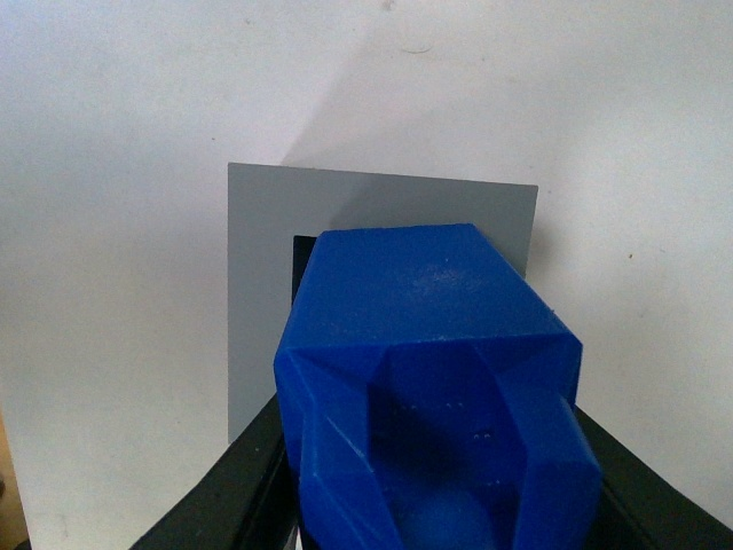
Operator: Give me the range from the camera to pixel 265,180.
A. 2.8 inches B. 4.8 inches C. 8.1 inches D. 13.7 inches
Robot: B
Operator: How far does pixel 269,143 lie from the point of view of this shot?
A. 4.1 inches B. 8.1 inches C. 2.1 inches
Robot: B
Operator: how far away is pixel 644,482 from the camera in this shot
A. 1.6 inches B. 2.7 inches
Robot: B
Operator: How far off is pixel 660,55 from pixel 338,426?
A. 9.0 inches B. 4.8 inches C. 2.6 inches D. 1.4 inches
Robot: A
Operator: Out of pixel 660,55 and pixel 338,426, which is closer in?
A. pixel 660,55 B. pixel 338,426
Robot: B
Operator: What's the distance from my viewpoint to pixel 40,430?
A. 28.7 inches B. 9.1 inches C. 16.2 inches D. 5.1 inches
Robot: B
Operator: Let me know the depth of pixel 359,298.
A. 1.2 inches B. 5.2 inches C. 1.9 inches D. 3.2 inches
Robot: D
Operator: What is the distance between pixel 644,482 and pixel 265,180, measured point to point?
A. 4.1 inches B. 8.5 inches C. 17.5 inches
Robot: A
